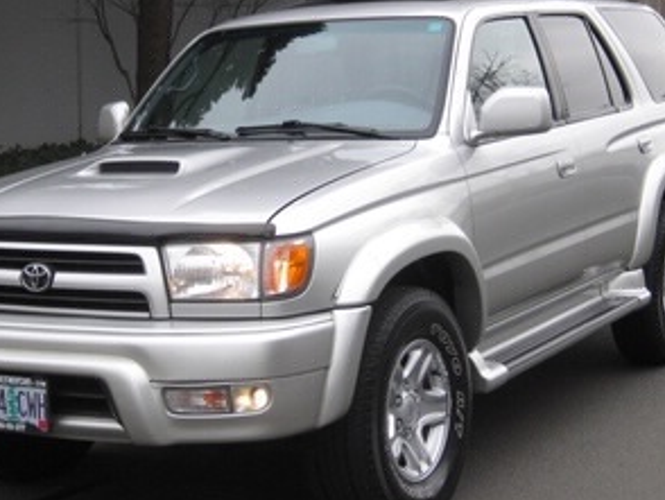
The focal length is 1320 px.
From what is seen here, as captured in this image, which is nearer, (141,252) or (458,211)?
(141,252)

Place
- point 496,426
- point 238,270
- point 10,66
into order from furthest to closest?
point 10,66, point 496,426, point 238,270

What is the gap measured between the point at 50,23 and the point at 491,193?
41.3ft

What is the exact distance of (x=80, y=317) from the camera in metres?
4.46

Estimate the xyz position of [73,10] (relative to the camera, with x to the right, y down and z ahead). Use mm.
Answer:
(-3402, -3145, 17183)

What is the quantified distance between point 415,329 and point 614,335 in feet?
9.48

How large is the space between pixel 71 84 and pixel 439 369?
43.0 feet

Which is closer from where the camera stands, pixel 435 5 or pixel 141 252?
pixel 141 252

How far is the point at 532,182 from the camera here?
5753 millimetres

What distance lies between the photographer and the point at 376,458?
4.60m

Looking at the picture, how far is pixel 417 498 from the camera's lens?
483 cm

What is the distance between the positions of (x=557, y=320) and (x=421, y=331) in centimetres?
133

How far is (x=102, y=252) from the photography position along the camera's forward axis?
4.40 m

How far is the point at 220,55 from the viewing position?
626 centimetres

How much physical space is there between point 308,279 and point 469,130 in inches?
52.7

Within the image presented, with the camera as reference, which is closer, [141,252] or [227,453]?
[141,252]

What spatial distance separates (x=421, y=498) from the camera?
4858 millimetres

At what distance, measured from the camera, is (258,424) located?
14.0 ft

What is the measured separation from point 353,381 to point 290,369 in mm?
303

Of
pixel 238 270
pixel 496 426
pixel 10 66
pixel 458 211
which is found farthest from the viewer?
pixel 10 66

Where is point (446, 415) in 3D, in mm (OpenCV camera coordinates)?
(427, 616, 5025)

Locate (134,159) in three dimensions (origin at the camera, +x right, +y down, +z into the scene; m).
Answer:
(-0.77, -0.35, 5.14)

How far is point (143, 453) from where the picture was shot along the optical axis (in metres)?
6.08
